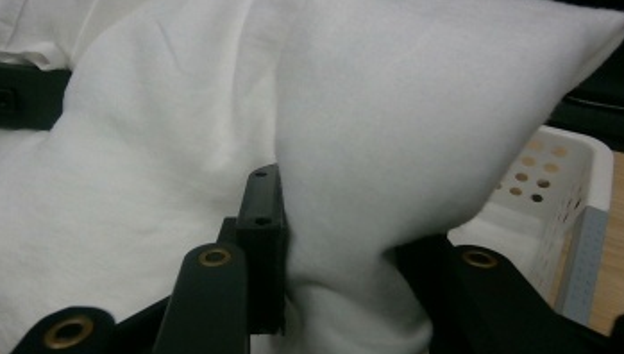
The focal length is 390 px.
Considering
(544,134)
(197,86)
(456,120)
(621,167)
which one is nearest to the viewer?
(456,120)

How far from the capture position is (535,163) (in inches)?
11.67

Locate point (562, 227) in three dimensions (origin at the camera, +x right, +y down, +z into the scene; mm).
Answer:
(162, 33, 263)

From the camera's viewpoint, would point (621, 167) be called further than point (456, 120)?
Yes

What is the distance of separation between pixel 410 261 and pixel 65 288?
3.95 inches

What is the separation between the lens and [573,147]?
0.28 m

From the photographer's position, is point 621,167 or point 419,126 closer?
point 419,126

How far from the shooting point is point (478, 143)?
61 mm

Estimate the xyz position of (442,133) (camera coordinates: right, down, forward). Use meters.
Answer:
(0.020, -0.007, 0.063)

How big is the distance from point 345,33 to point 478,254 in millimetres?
51

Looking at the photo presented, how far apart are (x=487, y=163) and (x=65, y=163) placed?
4.84 inches

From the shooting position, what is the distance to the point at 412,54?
0.07m

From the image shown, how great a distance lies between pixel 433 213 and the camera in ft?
0.22

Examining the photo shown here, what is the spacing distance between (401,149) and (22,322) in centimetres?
12.3

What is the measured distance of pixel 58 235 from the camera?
114 millimetres

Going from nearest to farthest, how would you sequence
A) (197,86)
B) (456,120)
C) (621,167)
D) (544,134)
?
(456,120)
(197,86)
(544,134)
(621,167)

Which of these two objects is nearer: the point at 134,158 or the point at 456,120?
the point at 456,120

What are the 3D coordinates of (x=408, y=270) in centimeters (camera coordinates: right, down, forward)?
(1.9, 1.9, 8.0)

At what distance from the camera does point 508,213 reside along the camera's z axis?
13.00 inches

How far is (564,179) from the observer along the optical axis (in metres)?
0.29

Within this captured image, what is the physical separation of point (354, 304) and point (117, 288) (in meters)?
0.07

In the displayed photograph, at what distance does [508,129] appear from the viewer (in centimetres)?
6.1

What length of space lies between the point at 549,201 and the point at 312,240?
0.29 metres
